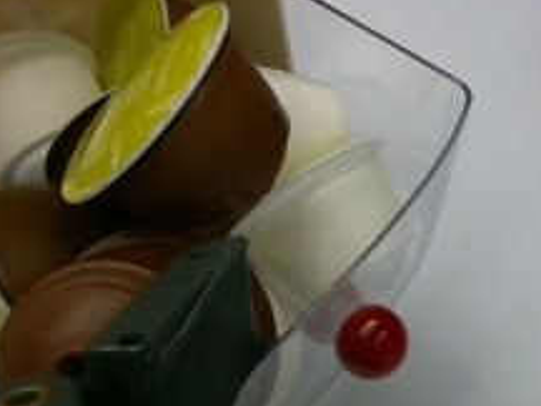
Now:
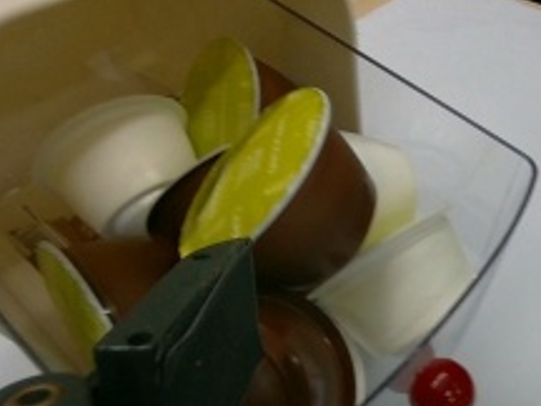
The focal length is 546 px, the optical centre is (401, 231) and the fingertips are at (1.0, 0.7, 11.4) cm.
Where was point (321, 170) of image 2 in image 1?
[214, 90]
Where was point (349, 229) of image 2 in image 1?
[257, 159]
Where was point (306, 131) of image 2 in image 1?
[200, 45]
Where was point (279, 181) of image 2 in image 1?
[163, 100]
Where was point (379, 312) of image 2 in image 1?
[301, 256]
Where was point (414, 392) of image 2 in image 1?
[341, 342]
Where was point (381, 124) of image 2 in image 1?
[314, 62]
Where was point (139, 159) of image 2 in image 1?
[37, 103]
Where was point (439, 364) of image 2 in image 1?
[368, 311]
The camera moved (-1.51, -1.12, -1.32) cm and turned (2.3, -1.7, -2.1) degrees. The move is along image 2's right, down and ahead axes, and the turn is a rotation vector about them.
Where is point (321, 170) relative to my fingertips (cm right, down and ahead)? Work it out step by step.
Same point in image 1: (214, 90)
Lens distortion: small
Corrected for the turn = (214, 90) rotated by (-2.3, 1.7, 2.1) degrees = (238, 108)
Disparity in x = 238 - 321 = -83 px
Pixels from centre = 238 - 401 = -163 px
Depth = (focal length × move right - pixels from centre × move ahead) / disparity = (546 × (-1.51) - (-163) × (-1.32)) / (-83) = (-824.46 - 215.16) / (-83) = -1039.62 / (-83) = 12.5 cm
Right of the camera = (x - centre x) × depth / focal length = (321 - 401) × 12.5 / 546 = -1.8 cm
Down from the camera = (y - centre y) × depth / focal length = (170 - 231) × 12.5 / 546 = -1.4 cm
From the fingertips = (right, down, depth) - fingertips = (-1.8, -1.4, 12.5) - (1.0, 0.7, 11.4) = (-2.8, -2.1, 1.1) cm
Between the fingers? no
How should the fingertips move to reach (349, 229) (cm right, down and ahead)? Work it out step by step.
Same point in image 1: (257, 159)
Lens distortion: small
Corrected for the turn = (257, 159) rotated by (-2.3, 1.7, 2.1) degrees = (277, 177)
Disparity in x = 277 - 349 = -72 px
Pixels from centre = 277 - 401 = -124 px
Depth = (focal length × move right - pixels from centre × move ahead) / disparity = (546 × (-1.51) - (-124) × (-1.32)) / (-72) = (-824.46 - 163.68) / (-72) = -988.14 / (-72) = 13.7 cm
Right of the camera = (x - centre x) × depth / focal length = (349 - 401) × 13.7 / 546 = -1.3 cm
Down from the camera = (y - centre y) × depth / focal length = (229 - 231) × 13.7 / 546 = -0.1 cm
From the fingertips = (right, down, depth) - fingertips = (-1.3, -0.1, 13.7) - (1.0, 0.7, 11.4) = (-2.3, -0.8, 2.3) cm
Between the fingers? no
